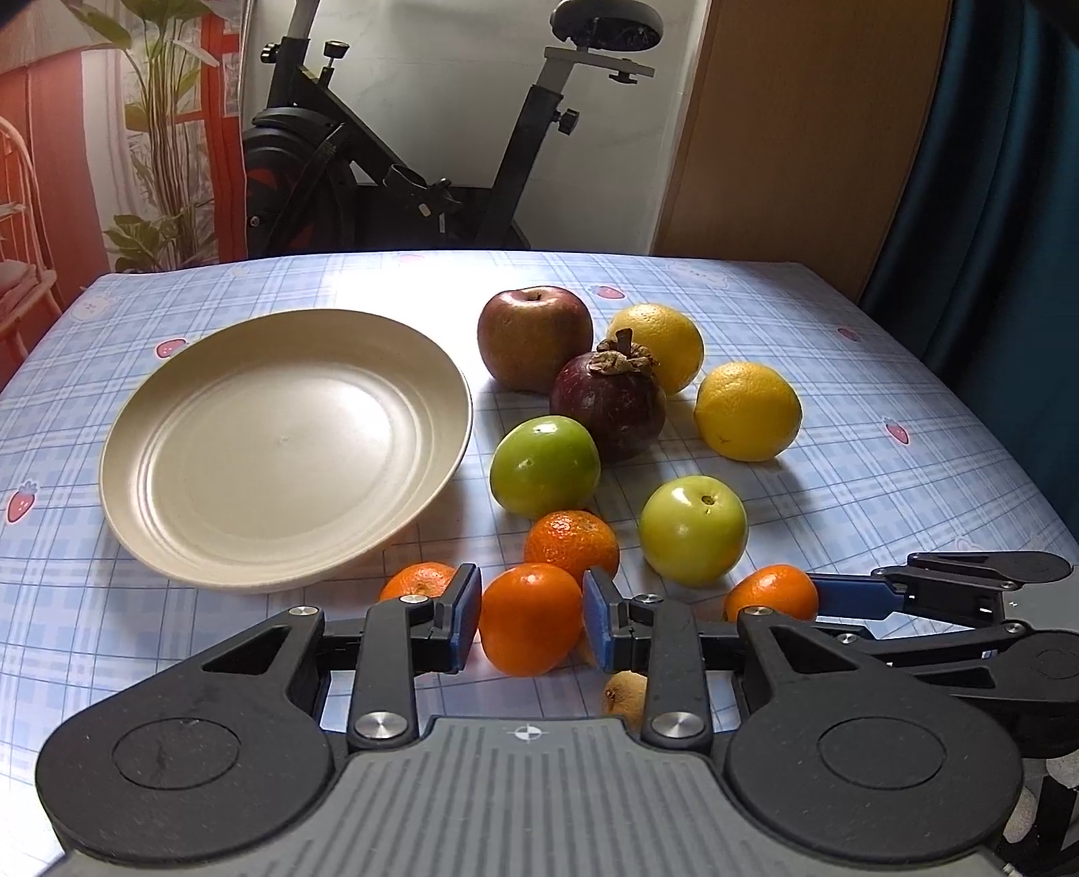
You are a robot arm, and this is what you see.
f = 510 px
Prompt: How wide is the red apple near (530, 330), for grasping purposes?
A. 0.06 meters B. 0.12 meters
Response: A.

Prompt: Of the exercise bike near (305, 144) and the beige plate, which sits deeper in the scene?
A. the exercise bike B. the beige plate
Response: A.

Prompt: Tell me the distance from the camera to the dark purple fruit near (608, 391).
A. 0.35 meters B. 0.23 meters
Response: B.

